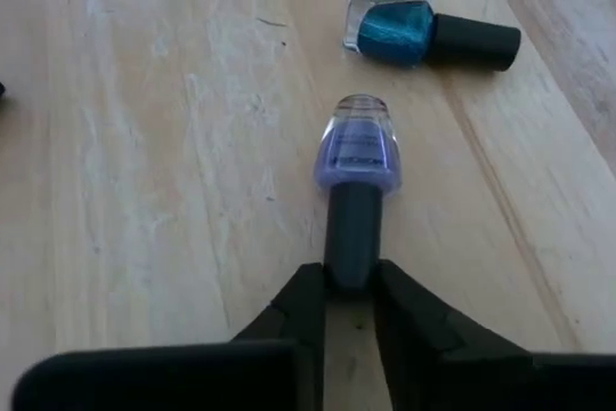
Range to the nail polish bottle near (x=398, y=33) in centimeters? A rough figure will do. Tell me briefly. About 13 centimeters.
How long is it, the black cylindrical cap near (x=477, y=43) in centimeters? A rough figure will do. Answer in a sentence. It's about 3 centimeters long.
